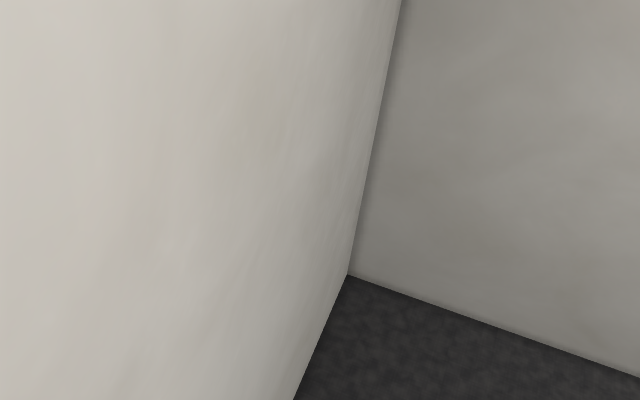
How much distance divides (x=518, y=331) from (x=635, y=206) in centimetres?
67.9

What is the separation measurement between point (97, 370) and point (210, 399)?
0.41 meters

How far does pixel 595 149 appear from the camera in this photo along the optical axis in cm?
145.3

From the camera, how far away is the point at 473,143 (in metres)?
1.57

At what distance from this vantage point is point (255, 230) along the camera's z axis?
0.81 m

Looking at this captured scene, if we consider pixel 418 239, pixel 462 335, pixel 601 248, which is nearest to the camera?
pixel 601 248

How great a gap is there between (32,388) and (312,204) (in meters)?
0.76

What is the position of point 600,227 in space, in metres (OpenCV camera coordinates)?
(0.765, 0.075, 1.607)

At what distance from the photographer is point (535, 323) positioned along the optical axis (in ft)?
6.46

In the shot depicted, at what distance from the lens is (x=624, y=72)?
1.30 meters

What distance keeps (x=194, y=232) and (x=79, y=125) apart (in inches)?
9.84

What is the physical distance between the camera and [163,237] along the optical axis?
530mm

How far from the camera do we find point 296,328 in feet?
4.70

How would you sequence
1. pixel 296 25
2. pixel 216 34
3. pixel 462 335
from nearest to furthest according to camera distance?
pixel 216 34, pixel 296 25, pixel 462 335

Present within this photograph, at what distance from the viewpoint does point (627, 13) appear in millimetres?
1217

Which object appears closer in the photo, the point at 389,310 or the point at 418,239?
the point at 418,239

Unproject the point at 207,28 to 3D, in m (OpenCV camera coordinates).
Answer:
(-0.092, -0.140, 0.482)

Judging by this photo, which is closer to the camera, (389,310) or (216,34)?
(216,34)

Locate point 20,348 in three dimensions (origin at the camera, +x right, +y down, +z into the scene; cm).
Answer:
(-19.1, 9.5, 37.6)

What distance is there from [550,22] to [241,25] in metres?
0.96

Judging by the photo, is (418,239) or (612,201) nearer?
(612,201)

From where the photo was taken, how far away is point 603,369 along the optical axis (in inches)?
77.80

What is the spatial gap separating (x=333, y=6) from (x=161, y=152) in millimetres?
447
